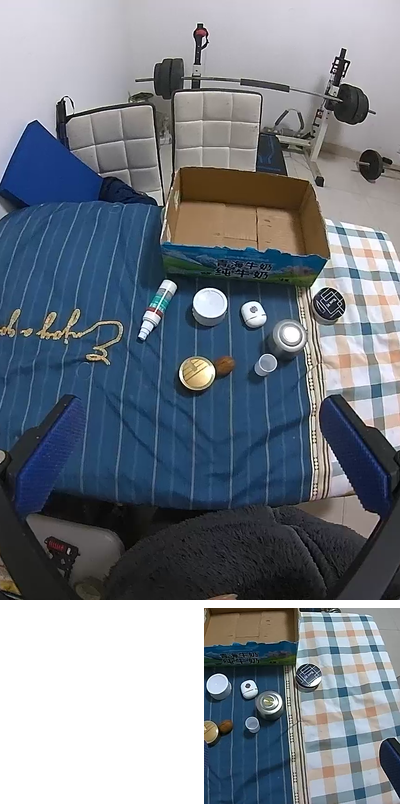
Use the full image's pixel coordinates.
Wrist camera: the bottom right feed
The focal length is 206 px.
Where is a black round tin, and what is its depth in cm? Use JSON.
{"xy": [309, 676], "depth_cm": 56.0}
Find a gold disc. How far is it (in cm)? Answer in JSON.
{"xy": [208, 731], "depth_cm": 47.5}
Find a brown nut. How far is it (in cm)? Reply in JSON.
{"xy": [225, 726], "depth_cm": 48.6}
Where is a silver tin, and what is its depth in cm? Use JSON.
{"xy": [269, 705], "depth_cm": 49.7}
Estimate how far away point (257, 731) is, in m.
0.501
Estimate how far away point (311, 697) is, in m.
0.554
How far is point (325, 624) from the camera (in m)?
0.682
